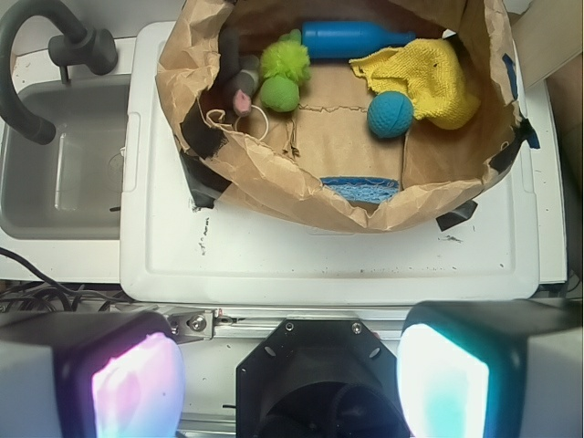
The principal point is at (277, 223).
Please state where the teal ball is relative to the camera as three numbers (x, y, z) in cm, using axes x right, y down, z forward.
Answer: (9.5, -9.3, 25.2)
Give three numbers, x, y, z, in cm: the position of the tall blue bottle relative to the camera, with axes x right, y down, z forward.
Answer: (4.9, -17.3, 27.8)
